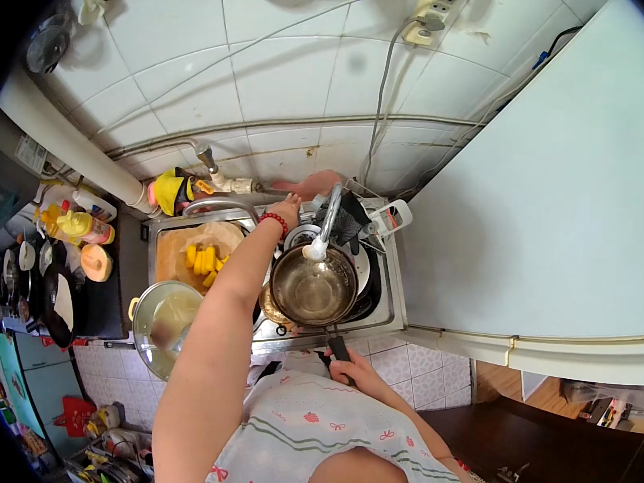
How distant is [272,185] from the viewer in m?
0.921

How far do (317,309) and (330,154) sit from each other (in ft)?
1.649

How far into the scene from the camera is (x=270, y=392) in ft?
0.937

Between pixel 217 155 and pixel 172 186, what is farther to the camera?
pixel 217 155

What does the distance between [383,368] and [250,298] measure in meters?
1.329

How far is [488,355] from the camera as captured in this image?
457 mm

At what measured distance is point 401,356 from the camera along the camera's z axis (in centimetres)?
139.3

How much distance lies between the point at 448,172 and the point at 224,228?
26.61 inches

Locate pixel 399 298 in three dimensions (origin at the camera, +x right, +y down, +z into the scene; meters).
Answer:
(0.225, 0.167, 0.686)

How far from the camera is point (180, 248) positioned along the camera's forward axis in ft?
2.105

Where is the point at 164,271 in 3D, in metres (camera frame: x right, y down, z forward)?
(-0.472, 0.083, 0.628)

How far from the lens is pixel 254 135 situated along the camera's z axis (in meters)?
0.617

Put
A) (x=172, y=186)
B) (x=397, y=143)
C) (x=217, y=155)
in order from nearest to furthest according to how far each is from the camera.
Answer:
(x=172, y=186), (x=217, y=155), (x=397, y=143)

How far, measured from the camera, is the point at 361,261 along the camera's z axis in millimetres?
706

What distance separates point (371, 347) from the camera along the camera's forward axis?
1.380 metres

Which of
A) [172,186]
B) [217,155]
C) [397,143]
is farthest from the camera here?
[397,143]

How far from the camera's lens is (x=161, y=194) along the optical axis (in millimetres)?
604

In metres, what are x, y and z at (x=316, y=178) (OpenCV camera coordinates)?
(-0.023, -0.221, 0.862)

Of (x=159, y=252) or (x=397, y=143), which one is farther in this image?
(x=397, y=143)

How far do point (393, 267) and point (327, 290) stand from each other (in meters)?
0.247

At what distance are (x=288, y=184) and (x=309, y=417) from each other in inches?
30.83

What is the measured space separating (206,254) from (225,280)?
343 millimetres
